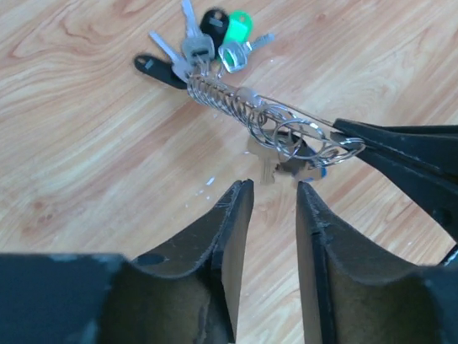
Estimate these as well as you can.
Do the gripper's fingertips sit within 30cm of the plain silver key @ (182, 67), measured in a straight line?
Yes

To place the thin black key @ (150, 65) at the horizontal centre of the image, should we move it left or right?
Right

